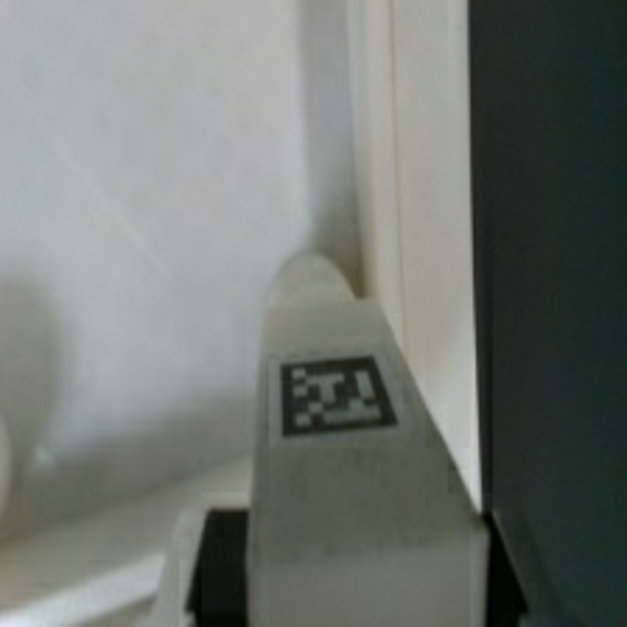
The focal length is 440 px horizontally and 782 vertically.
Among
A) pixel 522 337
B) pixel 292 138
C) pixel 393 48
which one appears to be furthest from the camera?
pixel 522 337

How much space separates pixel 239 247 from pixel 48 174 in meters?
0.057

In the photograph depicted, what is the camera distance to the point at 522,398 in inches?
6.52

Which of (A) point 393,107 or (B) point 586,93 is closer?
(A) point 393,107

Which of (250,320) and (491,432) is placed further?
(491,432)

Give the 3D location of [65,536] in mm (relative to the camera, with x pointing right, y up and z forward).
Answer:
(-77, -39, 136)

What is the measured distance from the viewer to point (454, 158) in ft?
0.392

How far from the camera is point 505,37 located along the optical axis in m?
0.147

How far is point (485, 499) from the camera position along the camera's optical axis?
0.554 ft

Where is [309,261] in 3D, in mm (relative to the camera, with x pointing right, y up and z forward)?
(-3, 8, 138)

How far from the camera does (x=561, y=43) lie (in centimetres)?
15.0

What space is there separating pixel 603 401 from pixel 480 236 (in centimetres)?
6.5

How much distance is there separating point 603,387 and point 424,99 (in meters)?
0.109

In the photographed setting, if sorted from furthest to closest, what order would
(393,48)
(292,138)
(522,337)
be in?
(522,337), (292,138), (393,48)

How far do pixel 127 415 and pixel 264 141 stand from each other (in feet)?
0.213

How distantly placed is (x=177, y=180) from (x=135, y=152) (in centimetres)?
1.3

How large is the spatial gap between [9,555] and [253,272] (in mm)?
90

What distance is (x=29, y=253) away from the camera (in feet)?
0.436

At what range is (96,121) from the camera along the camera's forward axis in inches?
5.18

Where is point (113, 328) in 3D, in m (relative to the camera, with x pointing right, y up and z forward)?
(-0.063, -0.004, 0.138)

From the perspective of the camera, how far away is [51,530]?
0.138 meters

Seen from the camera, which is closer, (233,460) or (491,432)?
(233,460)

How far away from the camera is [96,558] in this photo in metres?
0.126
